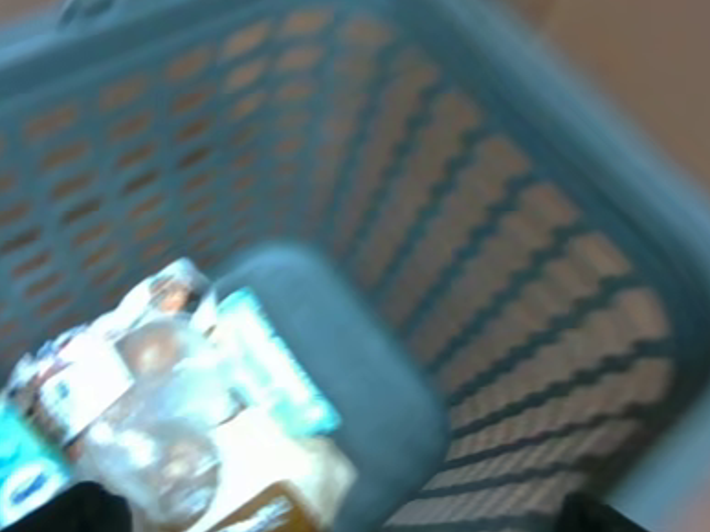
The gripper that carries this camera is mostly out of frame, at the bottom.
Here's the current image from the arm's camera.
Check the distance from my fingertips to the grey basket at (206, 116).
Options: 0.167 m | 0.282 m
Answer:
0.282 m
